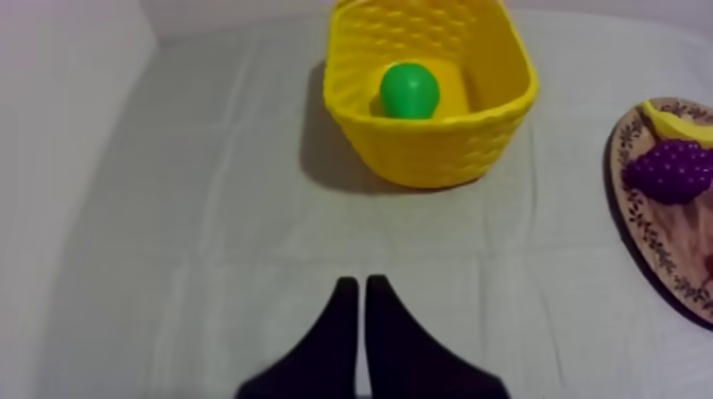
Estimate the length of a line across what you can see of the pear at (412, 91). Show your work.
True size ~ 6.4 cm
Edges: (380, 91), (439, 91)
Size in pixels = 439 - 380 = 59 px
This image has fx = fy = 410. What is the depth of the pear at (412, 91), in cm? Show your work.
Distance = focal length * true size / size in pixels = 410 * 6.4 / 59 = 44.5 cm
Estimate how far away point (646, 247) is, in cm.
33.0
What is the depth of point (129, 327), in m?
0.36
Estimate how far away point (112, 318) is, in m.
0.37
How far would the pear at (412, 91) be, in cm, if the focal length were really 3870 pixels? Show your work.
Distance = focal length * true size / size in pixels = 3870 * 6.4 / 59 = 419.8 cm
